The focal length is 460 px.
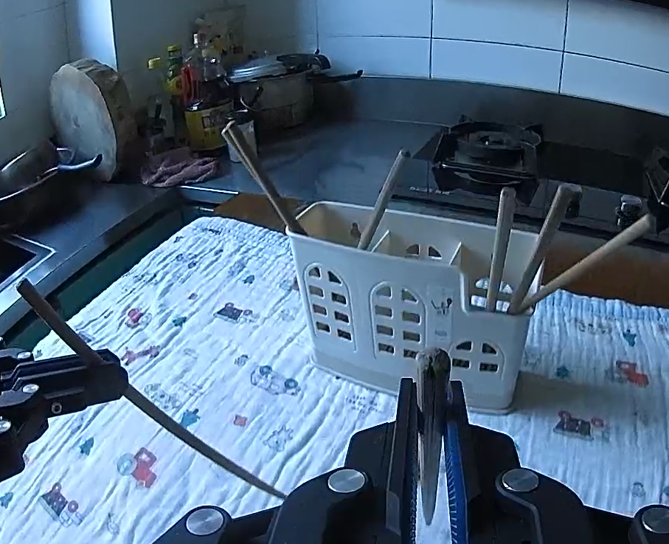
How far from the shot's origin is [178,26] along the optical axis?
3.563 feet

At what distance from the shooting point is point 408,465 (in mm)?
83

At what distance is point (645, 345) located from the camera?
0.387m

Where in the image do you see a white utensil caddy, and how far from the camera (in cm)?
(411, 310), 32.8 cm

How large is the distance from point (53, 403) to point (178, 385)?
0.882 feet

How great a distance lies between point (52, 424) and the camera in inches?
14.93

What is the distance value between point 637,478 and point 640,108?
0.934m

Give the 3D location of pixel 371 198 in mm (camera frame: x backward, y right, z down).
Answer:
(-763, 61, -125)

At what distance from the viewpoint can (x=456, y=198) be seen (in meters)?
0.737

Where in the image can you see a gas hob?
(574,177)

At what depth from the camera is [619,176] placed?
2.582ft

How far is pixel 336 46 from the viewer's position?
1.140m

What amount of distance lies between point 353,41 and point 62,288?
921mm

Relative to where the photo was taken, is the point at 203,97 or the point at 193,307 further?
the point at 203,97

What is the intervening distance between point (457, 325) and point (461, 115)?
0.884m

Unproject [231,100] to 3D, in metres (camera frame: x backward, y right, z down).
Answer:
(-1.020, -0.258, -0.406)

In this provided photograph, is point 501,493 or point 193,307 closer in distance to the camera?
point 501,493

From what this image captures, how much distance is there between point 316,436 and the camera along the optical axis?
357 mm

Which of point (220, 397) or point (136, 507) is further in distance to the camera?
point (220, 397)
